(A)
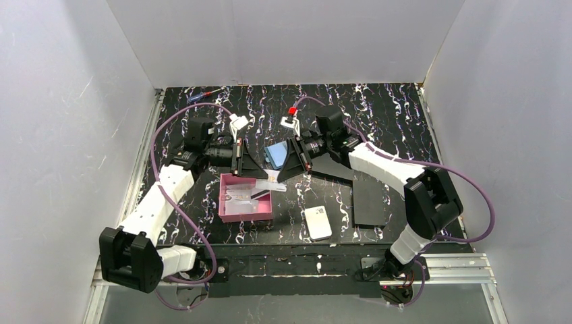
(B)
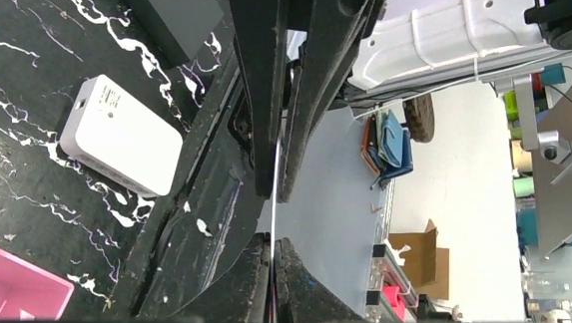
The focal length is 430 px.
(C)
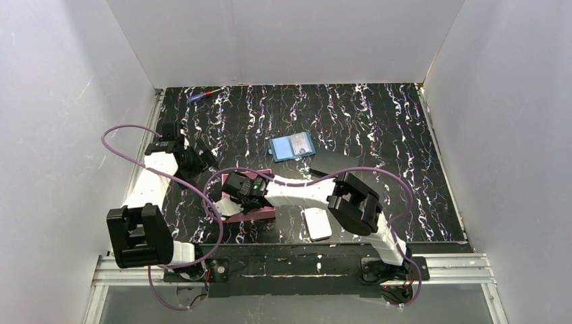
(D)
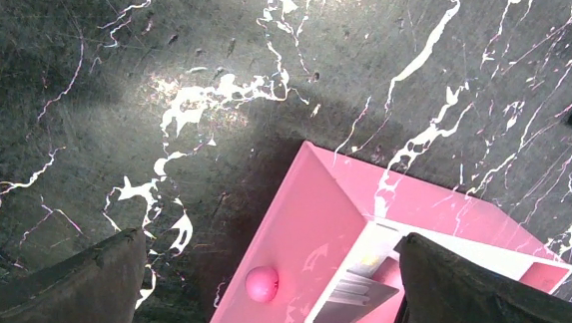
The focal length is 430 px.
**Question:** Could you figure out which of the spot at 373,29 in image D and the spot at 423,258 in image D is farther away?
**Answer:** It would be the spot at 373,29 in image D.

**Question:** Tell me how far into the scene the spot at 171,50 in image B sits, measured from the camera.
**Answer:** It's about 45.2 centimetres away.

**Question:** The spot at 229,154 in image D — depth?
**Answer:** The depth is 22.6 centimetres.

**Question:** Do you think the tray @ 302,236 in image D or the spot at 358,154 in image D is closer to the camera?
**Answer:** The closer one is the tray @ 302,236 in image D.

